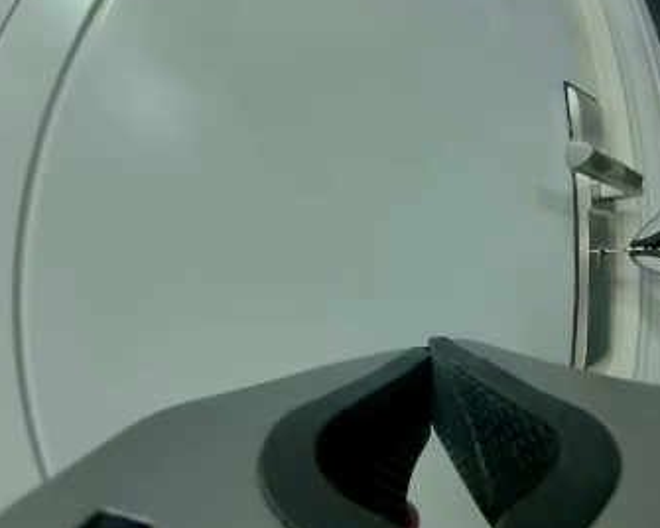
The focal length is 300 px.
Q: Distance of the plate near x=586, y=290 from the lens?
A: about 22.7 cm
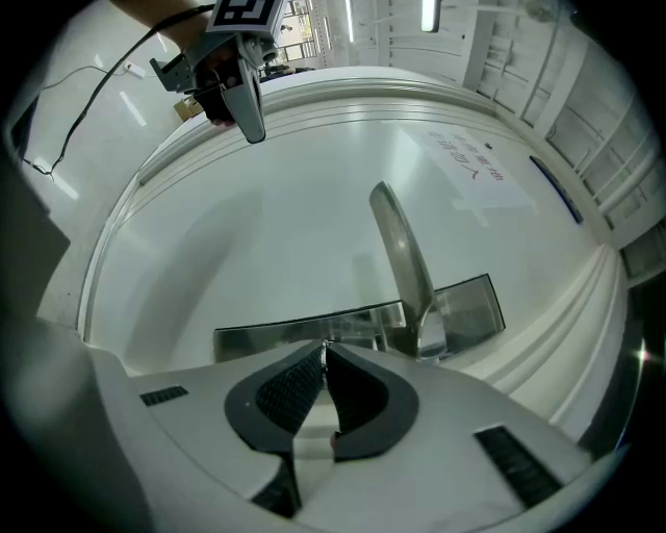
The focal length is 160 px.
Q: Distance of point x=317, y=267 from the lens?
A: about 17.6 cm
